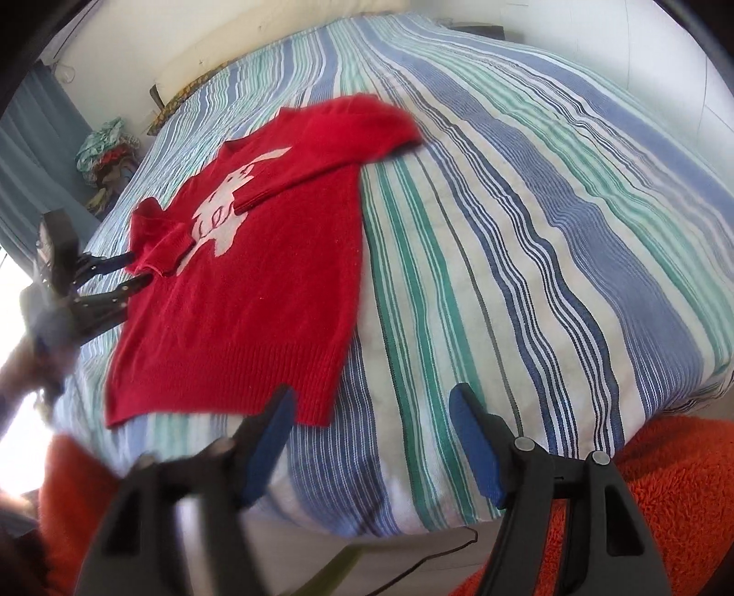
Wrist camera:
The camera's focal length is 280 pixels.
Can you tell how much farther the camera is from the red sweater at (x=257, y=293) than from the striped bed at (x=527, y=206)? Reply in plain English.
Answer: Around 3.2 cm deeper.
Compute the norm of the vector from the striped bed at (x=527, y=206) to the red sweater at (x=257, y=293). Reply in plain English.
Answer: 21.2 cm or so.
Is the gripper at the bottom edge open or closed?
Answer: open
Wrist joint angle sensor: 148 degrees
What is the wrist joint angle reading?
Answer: 148 degrees
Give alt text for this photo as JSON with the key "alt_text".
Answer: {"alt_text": "Wrist-camera view of a red sweater being folded on a bed with blue, green and white stripes"}
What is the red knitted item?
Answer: a sweater
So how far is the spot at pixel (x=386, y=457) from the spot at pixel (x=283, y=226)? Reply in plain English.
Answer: They're about 20.1 cm apart.
